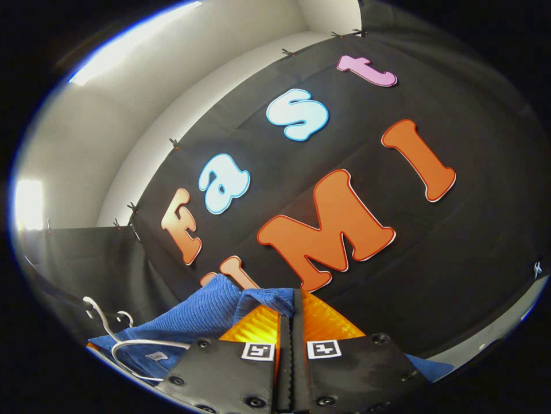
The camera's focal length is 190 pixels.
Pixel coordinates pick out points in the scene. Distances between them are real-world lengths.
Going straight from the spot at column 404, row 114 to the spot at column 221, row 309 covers 76 centimeters.
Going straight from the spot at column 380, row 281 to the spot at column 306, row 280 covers 27 centimeters.
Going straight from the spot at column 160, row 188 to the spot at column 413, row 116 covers 129 centimeters.
